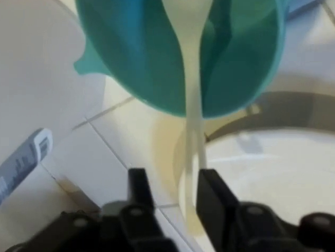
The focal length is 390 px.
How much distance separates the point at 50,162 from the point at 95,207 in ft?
0.260

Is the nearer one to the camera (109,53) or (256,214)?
(256,214)

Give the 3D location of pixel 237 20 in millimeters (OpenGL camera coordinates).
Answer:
(34, 54, -211)

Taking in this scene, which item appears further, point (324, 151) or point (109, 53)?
point (324, 151)

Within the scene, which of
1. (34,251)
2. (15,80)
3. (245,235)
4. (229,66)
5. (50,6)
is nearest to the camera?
(34,251)

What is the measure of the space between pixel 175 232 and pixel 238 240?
28.9cm

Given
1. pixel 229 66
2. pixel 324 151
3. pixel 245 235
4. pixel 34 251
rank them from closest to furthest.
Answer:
pixel 34 251 < pixel 245 235 < pixel 229 66 < pixel 324 151

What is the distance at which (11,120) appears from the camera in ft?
0.803

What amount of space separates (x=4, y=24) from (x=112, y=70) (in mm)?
116

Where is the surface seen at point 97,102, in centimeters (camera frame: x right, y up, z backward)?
(-6.0, 2.0, -33.2)

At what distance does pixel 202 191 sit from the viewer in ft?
0.558

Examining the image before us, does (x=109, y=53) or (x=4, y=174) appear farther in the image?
(x=4, y=174)

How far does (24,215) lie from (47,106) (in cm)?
23.7

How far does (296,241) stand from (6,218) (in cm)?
40.2

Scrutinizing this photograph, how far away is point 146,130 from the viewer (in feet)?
1.086

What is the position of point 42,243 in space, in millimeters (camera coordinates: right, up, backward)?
(-35, -33, -103)

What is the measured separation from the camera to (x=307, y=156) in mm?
235

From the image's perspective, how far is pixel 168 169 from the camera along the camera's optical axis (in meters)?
0.350

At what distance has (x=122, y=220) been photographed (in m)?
0.120

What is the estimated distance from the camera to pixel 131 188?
0.483 feet

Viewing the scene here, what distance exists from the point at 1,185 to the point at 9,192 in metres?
0.018

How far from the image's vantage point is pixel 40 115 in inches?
10.31

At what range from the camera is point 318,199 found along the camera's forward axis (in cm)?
26.2
